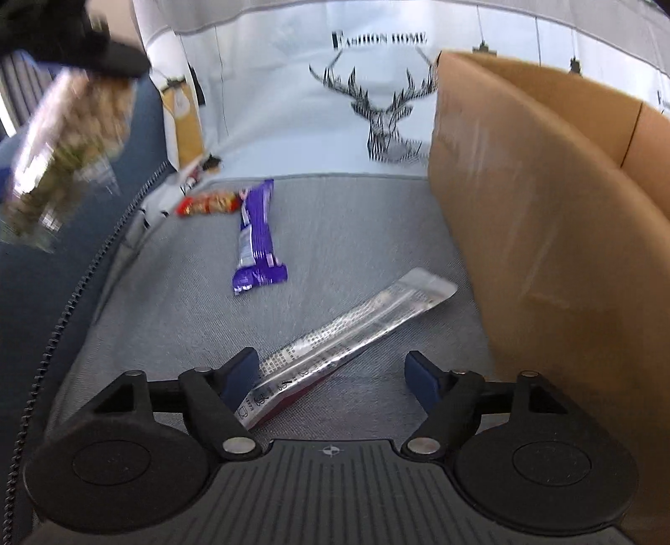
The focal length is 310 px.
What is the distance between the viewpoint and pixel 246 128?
1.222 ft

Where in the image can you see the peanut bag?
(63, 147)

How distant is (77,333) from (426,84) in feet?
1.543

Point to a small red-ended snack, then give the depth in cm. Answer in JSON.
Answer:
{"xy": [210, 203], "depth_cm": 27.6}

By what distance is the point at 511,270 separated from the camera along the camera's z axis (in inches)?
5.61

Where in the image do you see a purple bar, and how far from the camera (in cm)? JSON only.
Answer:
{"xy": [256, 239], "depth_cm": 21.9}

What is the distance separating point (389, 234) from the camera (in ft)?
0.795

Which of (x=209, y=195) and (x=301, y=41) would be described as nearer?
(x=209, y=195)

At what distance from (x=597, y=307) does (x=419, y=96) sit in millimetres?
373

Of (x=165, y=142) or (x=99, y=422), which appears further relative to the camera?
(x=165, y=142)

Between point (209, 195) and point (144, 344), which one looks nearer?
point (144, 344)

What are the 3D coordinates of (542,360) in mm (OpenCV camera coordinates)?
(94, 35, 113)

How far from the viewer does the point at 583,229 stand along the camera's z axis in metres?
0.082

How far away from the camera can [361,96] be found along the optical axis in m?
0.348

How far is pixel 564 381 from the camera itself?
0.095 m

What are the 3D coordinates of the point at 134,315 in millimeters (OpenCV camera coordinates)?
(-154, 26, 208)

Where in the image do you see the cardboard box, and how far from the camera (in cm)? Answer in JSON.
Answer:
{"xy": [536, 218], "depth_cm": 11.3}

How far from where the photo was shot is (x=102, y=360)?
180 mm

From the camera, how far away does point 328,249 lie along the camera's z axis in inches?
9.23

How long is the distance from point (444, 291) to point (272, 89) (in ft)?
1.129

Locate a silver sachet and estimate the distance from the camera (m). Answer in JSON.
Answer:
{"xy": [352, 331], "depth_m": 0.182}

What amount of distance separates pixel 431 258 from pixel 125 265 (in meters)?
0.264
